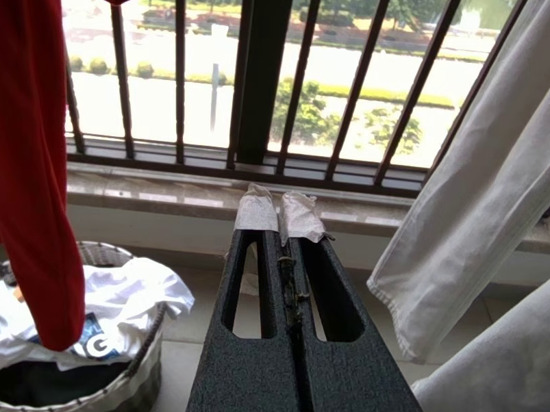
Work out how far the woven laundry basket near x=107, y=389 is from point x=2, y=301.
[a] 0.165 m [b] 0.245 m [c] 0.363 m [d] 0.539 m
[b] 0.245 m
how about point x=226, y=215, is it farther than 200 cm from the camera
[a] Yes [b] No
[b] No
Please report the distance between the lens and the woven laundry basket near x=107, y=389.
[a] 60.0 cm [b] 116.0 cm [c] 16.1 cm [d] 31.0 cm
[a] 60.0 cm
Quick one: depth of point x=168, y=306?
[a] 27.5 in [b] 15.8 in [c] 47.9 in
[a] 27.5 in
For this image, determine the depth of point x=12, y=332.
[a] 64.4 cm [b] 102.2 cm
[a] 64.4 cm
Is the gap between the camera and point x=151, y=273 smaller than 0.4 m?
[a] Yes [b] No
[b] No
